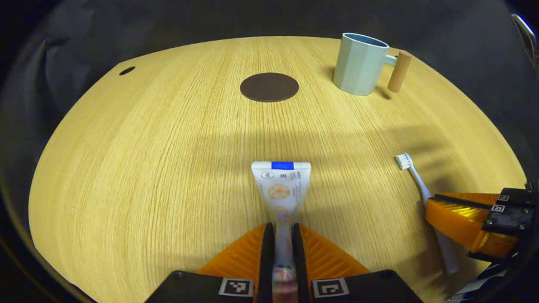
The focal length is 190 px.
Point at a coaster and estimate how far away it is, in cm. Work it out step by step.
Location: (269, 87)
Edges: (239, 87), (299, 87)
Span in the image = 299 - 239 = 60 px
True span ≈ 9.0 cm
Distance from the camera = focal length × true span / span in the image = 190 × 9.0 / 60 = 28.5 cm
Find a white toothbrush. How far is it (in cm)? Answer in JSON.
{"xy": [418, 181], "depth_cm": 16.6}
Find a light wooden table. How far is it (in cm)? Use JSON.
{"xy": [150, 155], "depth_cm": 18.7}
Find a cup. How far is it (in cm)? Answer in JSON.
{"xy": [360, 63], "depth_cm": 22.1}
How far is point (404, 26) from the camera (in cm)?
46.1
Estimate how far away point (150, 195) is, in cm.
15.2
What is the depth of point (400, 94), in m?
0.29
